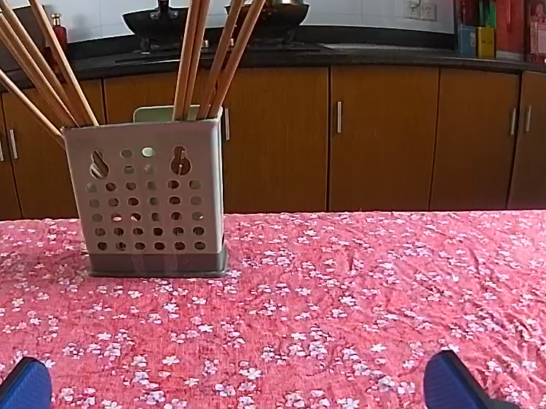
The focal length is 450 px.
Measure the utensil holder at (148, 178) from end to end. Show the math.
Real span ≈ 15.7 cm
Endpoints: (140, 107), (149, 277)
Span in the image = √((149 - 140)² + (277 - 107)²) = 170 px
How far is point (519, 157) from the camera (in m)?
1.571
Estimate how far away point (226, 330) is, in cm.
33.4
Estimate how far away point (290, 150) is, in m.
1.533
